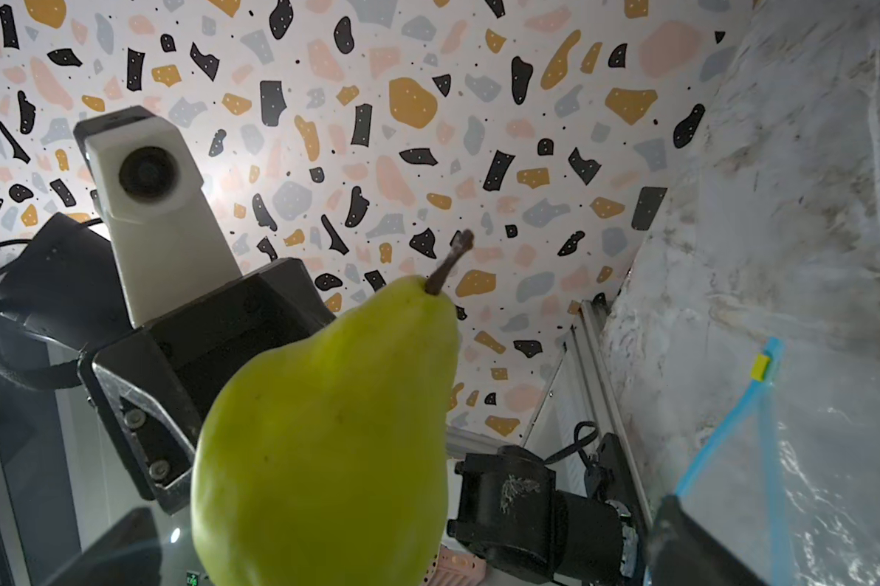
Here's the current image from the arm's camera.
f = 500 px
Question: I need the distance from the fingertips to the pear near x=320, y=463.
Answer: About 23 mm from the pear near x=320, y=463.

